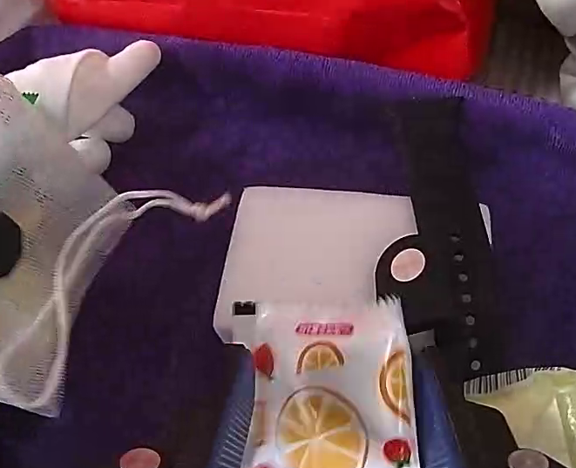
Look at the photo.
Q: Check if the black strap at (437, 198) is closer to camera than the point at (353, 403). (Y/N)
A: N
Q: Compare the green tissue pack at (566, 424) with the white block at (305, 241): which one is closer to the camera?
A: the green tissue pack
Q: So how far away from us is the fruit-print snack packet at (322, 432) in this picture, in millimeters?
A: 116 millimeters
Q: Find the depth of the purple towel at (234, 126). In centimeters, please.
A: 22.7 centimeters
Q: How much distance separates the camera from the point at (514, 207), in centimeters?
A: 17.5 centimeters
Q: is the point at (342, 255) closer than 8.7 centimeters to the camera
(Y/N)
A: N
